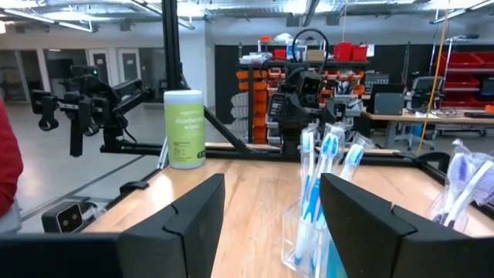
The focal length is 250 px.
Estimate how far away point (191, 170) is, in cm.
69.1
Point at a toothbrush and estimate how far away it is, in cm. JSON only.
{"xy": [479, 189], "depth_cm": 23.8}
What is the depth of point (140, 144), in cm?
85.7
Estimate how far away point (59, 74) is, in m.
4.998
